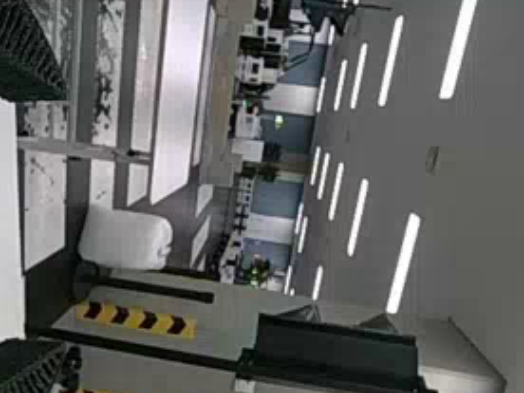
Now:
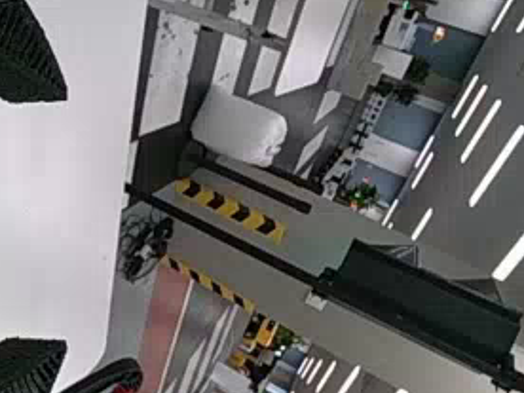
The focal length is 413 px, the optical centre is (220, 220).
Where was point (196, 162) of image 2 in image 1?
[91, 281]
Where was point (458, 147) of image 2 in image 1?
[324, 207]
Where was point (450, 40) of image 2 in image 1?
[289, 124]
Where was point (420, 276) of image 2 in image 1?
[325, 330]
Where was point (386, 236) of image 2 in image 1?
[288, 302]
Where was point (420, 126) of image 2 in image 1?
[289, 197]
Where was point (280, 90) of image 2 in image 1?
[155, 195]
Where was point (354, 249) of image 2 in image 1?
[262, 323]
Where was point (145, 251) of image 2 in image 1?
[55, 391]
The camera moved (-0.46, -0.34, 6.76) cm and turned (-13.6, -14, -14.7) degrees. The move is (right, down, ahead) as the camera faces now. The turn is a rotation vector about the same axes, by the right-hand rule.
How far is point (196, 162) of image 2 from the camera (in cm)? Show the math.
Match in image 1: (91, 281)
Lens distortion: small
Corrected for the turn = (91, 281) rotated by (13.6, 14, 14.7) degrees = (197, 162)
Disparity in x = 197 - 196 = 1 px, too small to triangulate
Depth by eye ≈ 269.3 cm
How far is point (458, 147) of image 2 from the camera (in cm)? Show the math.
Match in image 1: (324, 207)
Lens distortion: small
Corrected for the turn = (324, 207) rotated by (13.6, 14, 14.7) degrees = (459, 146)
Disparity in x = 459 - 458 = 1 px, too small to triangulate
Depth by eye ≈ 864.7 cm
